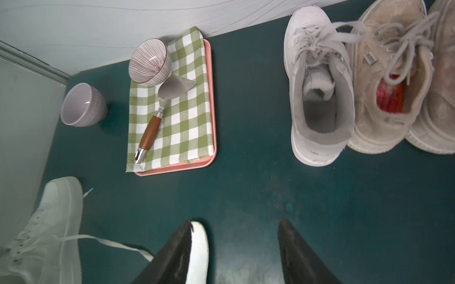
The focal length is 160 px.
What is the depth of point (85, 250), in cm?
39.3
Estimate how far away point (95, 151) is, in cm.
46.8
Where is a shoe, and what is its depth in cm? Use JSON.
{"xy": [316, 58], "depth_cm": 21.0}
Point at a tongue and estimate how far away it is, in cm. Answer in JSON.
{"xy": [318, 80], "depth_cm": 21.3}
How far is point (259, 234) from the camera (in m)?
0.280
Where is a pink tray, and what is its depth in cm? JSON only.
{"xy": [184, 166], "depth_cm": 35.3}
